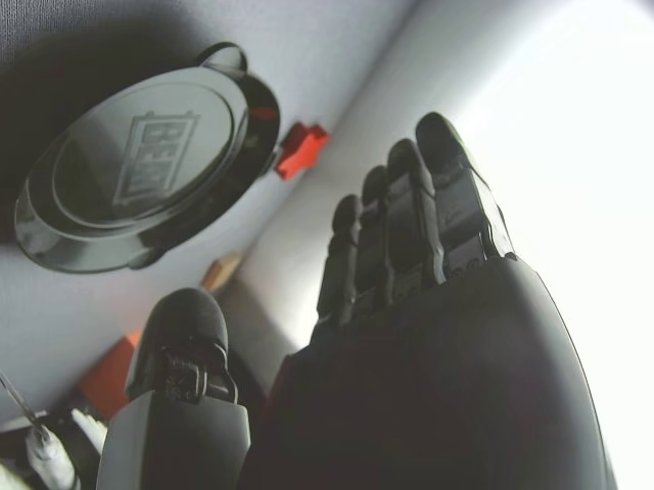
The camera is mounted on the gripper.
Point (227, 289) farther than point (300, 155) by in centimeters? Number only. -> 22.5
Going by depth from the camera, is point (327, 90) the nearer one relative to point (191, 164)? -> No
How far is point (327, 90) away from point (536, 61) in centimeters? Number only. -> 19.2
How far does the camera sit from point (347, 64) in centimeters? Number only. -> 28.0
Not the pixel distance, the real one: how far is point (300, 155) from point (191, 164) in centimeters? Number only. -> 11.0
